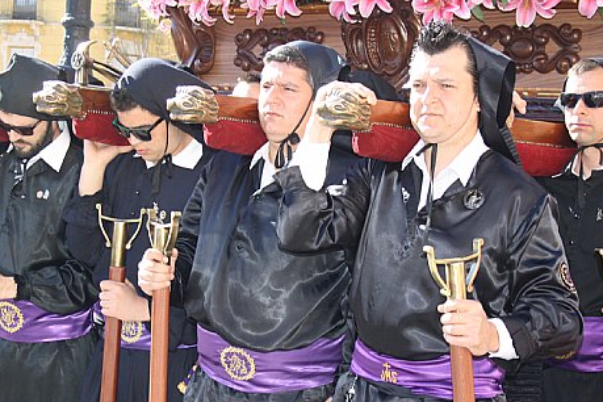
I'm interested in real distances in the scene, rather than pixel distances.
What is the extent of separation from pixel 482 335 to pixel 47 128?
2.42m

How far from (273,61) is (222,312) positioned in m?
0.86

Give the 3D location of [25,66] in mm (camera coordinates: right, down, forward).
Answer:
(-1128, -551, 4257)

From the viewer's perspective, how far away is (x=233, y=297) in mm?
3476

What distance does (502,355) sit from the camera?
9.34 ft

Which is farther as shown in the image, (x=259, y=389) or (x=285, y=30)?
(x=285, y=30)

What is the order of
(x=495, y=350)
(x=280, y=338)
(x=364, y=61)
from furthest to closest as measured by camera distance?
(x=364, y=61), (x=280, y=338), (x=495, y=350)

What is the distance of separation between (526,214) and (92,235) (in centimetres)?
191

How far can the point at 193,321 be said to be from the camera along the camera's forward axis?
3882 mm

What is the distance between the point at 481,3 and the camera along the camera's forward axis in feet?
11.9

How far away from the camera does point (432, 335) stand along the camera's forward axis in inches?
117

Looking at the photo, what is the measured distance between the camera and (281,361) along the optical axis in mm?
3433

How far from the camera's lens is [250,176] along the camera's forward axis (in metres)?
3.69

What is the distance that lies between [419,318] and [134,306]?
4.13 feet

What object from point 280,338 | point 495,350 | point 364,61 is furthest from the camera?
point 364,61

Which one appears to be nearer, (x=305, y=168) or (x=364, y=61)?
(x=305, y=168)

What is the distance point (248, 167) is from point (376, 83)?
0.57m

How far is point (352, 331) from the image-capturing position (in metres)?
3.30

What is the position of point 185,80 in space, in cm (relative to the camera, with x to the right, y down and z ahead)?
(-44, -45, 395)

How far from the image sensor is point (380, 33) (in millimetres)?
4173

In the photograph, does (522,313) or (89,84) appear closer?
(522,313)

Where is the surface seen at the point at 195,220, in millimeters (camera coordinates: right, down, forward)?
(-393, 70, 3863)

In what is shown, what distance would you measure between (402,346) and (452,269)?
36cm
